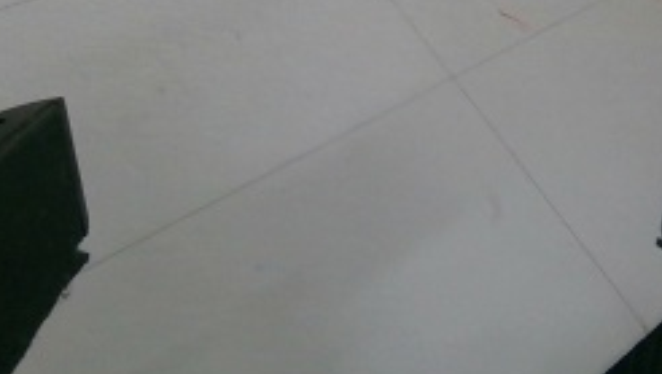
- From where this photo was taken, how far away is pixel x=620, y=98 in millimetres? Digits only.
= 225
- Checking: how far is pixel x=149, y=117 from my camera right now in millimetres? Digits only.
= 186
- need distance pixel x=184, y=84 to pixel x=620, y=98
In millimetres, please. Digits only.
= 164
